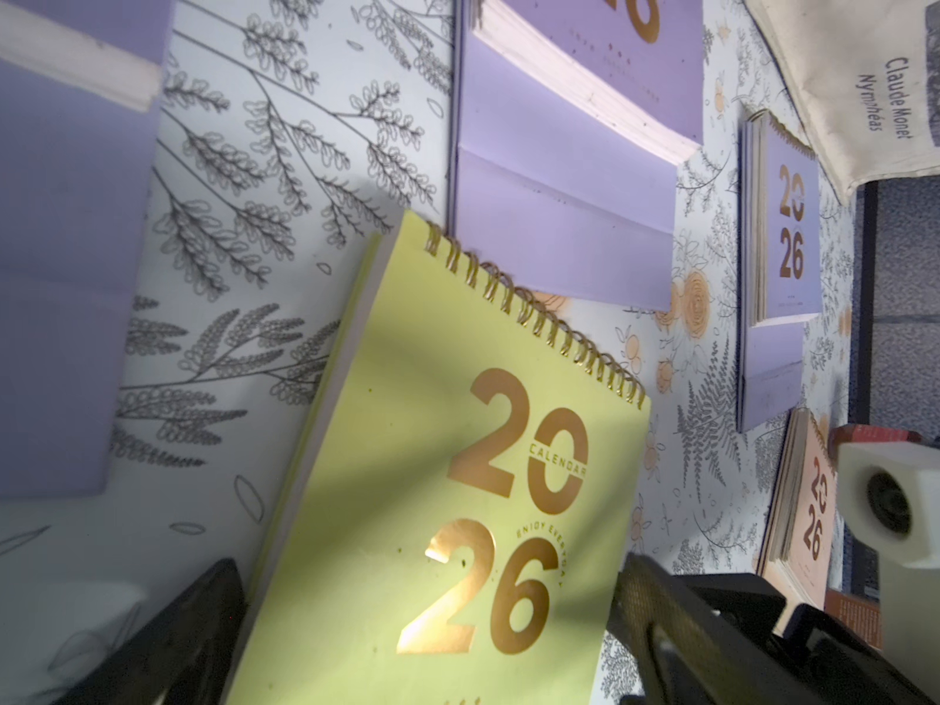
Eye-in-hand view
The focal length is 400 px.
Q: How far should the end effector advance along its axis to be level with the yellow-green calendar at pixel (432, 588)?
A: Around 1.2 cm forward.
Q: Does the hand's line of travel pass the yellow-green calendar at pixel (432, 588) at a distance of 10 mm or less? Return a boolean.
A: false
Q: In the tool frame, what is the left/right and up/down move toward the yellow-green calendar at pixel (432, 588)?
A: Move the gripper 0.1 cm right and 2.3 cm down.
